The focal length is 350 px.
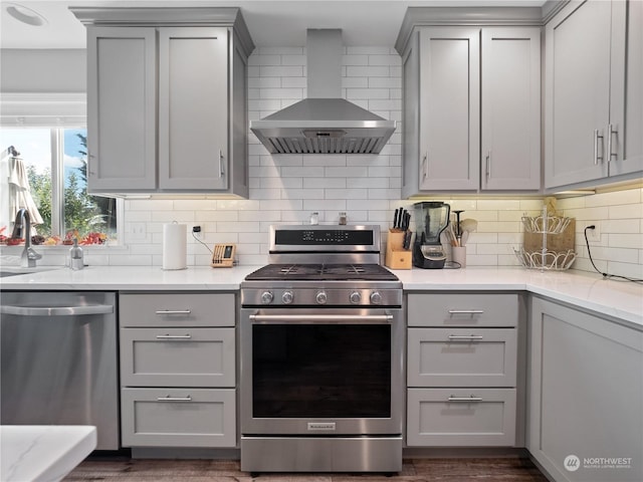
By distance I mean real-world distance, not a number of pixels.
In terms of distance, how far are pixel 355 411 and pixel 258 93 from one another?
2.13m

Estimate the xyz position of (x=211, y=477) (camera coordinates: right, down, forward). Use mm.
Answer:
(-555, 1193, 1762)

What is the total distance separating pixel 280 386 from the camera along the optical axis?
175cm

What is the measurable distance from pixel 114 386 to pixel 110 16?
2.11 meters

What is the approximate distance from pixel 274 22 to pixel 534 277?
7.15 ft

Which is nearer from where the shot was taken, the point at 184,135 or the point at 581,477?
the point at 581,477

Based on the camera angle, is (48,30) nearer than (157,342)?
No

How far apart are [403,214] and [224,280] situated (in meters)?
1.25

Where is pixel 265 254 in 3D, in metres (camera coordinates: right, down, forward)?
(-0.40, 0.10, 2.52)

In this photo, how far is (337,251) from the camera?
2363 millimetres

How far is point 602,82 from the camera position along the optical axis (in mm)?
1607

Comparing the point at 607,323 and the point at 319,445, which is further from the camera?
the point at 319,445

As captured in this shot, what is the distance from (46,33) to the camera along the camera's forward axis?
2348 mm

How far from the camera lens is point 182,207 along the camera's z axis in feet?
8.24

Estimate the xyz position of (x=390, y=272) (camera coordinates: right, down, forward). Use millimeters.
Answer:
(391, 180, 1984)

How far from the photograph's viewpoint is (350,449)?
1747mm

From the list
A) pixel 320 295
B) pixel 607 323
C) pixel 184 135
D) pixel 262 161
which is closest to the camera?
pixel 607 323

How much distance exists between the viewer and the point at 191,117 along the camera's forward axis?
2.11 metres

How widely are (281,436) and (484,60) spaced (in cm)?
239

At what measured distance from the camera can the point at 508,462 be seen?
1853 millimetres

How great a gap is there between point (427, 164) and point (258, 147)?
117 cm

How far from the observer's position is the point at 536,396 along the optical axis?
1700 millimetres

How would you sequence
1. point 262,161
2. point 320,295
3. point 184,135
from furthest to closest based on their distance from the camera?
point 262,161
point 184,135
point 320,295
